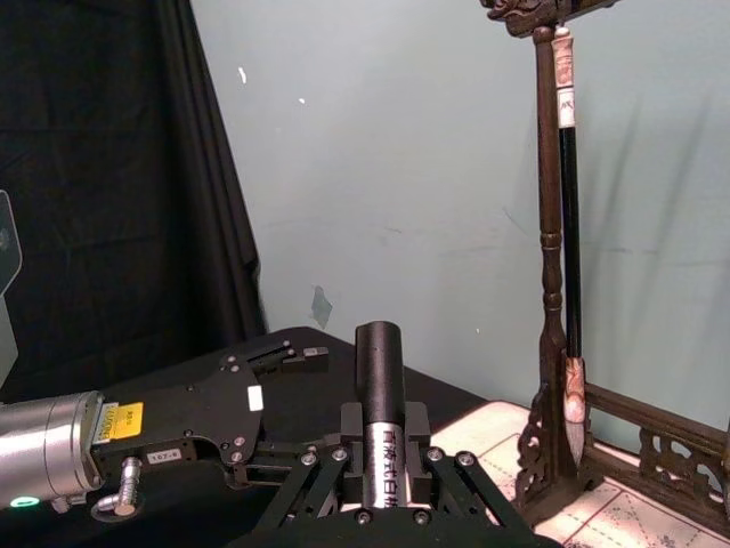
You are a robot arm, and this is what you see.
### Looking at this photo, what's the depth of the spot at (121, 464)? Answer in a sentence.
Its depth is about 259 millimeters.

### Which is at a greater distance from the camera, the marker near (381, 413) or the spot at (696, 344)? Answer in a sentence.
The spot at (696, 344) is further away.

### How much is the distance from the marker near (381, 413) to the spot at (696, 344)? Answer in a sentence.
It comes to 294 millimeters.

